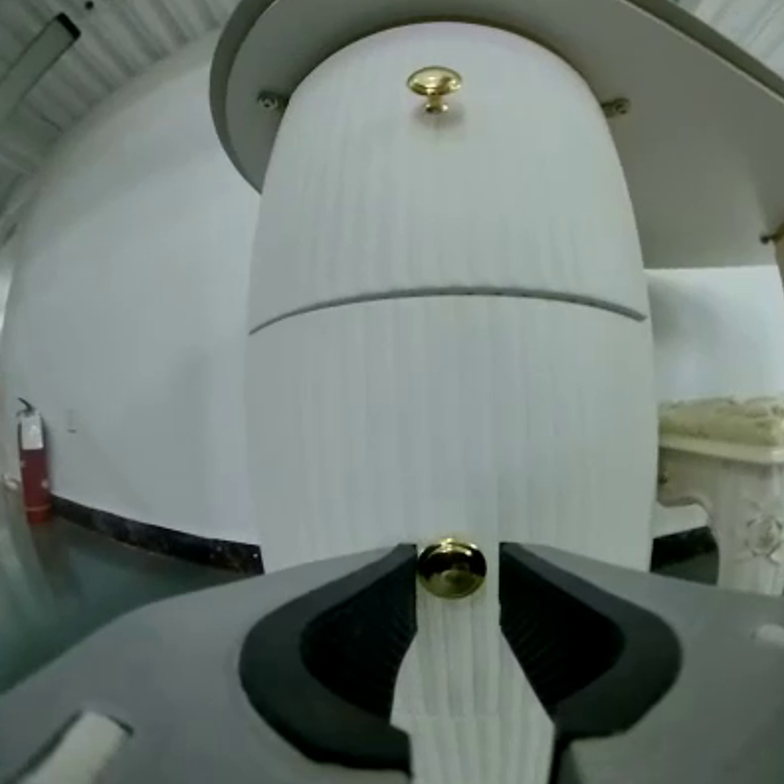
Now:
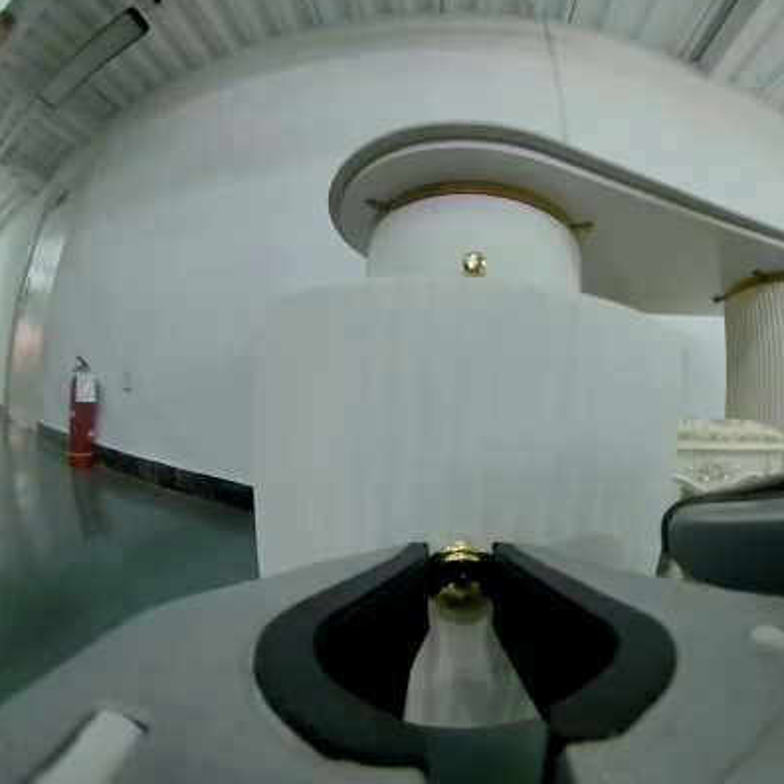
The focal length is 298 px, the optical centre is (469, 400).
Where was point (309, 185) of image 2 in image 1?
hidden
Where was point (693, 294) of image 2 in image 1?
[739, 230]
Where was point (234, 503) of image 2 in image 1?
[190, 558]
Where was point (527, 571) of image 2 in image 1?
on the gripper
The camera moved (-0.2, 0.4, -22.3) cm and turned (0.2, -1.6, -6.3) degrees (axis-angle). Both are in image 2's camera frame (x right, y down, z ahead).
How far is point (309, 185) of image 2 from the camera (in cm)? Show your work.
Same point in image 1: hidden, so can't triangulate
Depth ≈ 87.9 cm
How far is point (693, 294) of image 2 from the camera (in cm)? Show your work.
Same point in image 1: (739, 230)
Lens distortion: too large to triangulate
Depth ≈ 60.4 cm
